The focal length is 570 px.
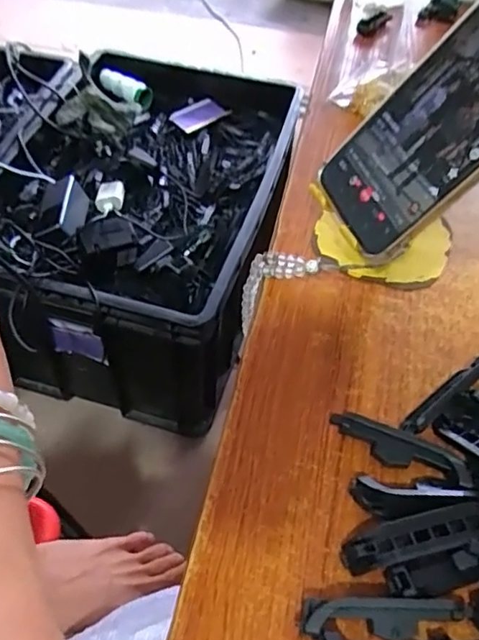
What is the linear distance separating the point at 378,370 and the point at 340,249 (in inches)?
3.90

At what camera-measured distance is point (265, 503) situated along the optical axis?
0.287m

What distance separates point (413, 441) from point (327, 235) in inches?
6.95

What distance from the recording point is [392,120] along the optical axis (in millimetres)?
361

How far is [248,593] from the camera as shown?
0.258 meters

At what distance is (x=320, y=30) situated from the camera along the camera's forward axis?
1908mm

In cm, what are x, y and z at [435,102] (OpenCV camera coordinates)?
(11.1, -12.2, 34.4)

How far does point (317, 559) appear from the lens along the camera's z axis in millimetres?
269

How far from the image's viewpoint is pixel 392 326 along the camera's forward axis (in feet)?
1.208

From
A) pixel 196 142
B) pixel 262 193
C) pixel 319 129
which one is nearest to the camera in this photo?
pixel 319 129

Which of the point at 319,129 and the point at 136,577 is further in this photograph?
the point at 319,129

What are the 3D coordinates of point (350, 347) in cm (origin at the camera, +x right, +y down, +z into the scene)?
(6.8, 1.8, 35.8)

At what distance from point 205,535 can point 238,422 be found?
0.219 feet

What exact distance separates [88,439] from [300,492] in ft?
2.247

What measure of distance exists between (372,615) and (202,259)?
2.284ft

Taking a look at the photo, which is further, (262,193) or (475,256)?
(262,193)

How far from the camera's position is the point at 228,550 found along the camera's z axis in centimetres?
27.0

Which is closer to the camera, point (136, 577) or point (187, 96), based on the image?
point (136, 577)

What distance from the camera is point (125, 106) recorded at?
3.485 ft

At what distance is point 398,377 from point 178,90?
37.58 inches

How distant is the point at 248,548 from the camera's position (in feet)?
0.889

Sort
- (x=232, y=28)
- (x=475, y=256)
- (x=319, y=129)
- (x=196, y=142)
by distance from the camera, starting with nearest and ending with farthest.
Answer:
(x=475, y=256)
(x=319, y=129)
(x=196, y=142)
(x=232, y=28)

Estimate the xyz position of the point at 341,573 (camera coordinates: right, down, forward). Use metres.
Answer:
(0.049, 0.120, 0.265)
